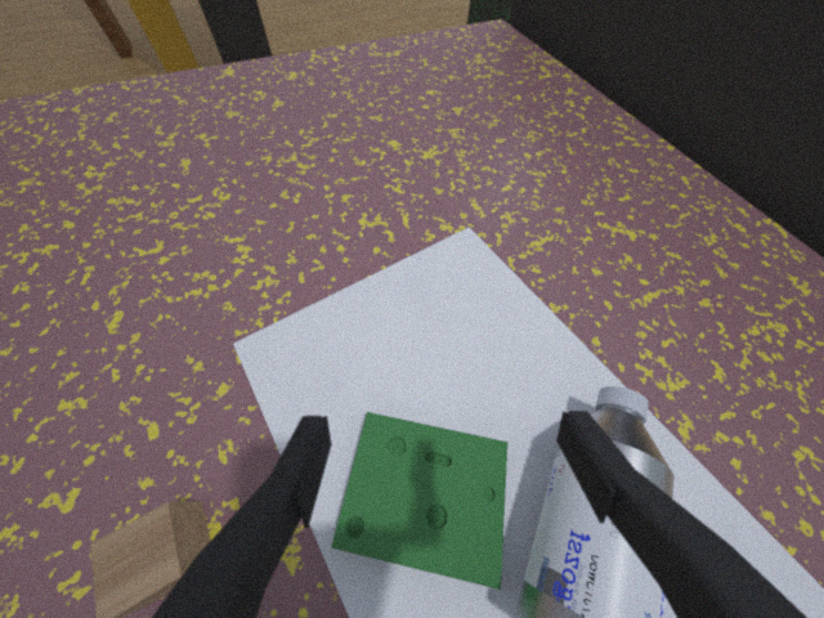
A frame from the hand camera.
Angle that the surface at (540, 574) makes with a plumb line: 17 degrees
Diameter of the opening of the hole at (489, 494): 0.3 inches
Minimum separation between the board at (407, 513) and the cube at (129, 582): 2.8 inches
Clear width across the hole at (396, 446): 0.5 inches
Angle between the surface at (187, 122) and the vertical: 90 degrees
